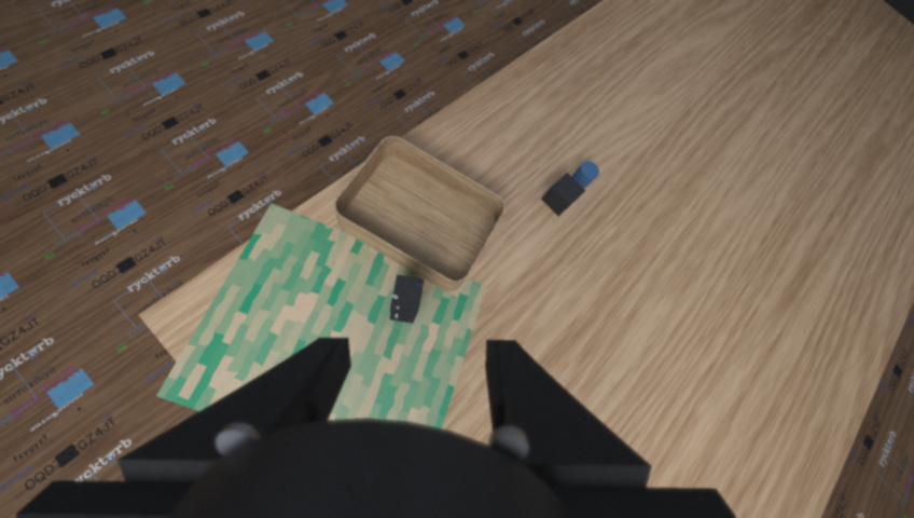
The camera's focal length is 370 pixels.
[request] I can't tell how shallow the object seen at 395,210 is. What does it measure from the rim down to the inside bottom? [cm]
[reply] 4.6 cm
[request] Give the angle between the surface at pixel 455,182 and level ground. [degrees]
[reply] 90°
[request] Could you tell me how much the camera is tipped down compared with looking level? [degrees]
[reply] 69°
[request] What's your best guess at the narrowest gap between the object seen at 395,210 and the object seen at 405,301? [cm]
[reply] 2.8 cm
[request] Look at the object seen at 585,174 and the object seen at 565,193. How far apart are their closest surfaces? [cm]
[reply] 2.6 cm
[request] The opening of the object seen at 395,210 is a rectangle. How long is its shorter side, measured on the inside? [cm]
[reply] 13.8 cm
